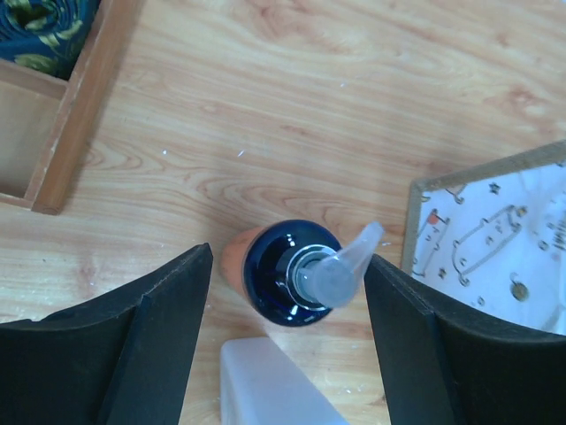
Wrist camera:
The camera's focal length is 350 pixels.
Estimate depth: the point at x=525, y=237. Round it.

I'd say 22cm.

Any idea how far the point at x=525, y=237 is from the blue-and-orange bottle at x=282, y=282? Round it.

About 17cm.

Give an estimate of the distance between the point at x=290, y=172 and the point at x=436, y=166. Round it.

About 16cm.

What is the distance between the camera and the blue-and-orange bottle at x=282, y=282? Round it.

Around 16cm.

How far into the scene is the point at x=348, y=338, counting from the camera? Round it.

The point at x=348, y=338 sits about 32cm away.

